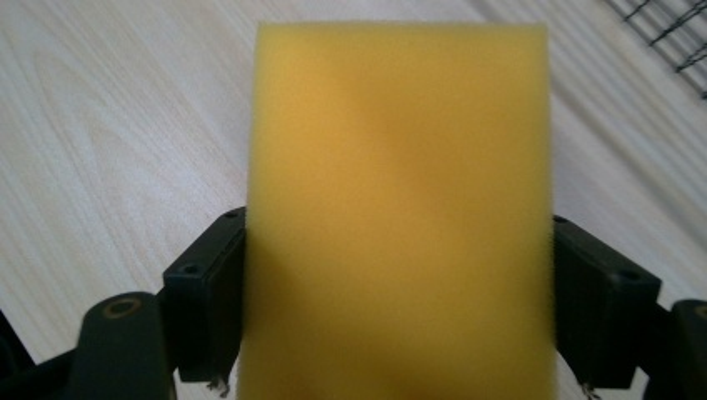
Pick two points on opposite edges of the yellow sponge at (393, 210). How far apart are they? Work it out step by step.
Real size ≈ 6.5 cm
Edge pixels: (249, 210), (549, 210)
Size in the image = 549 - 249 = 300 px
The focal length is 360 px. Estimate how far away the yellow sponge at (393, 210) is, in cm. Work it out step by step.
Distance from the camera = focal length · real size / size in the image = 360 · 6.5 / 300 = 7.8 cm
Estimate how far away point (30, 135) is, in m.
0.148
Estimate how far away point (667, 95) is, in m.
0.133
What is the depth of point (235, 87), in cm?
14.4
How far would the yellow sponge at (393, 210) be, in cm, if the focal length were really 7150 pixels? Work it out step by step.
Distance from the camera = focal length · real size / size in the image = 7150 · 6.5 / 300 = 154.9 cm
